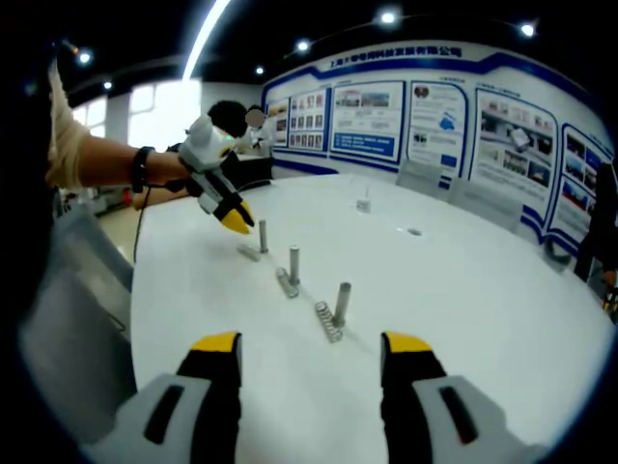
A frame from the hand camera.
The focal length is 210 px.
Looking through the camera, pixel (399, 115) is about 185.6 cm away.
Looking through the camera, pixel (338, 237) is about 41.9 cm away.
Looking through the camera, pixel (178, 237) is about 38.0 cm away.
Looking through the camera, pixel (313, 72) is about 257.8 cm away.
Looking through the camera, pixel (310, 180) is about 95.5 cm away.
Looking through the camera, pixel (323, 103) is about 265.2 cm away.
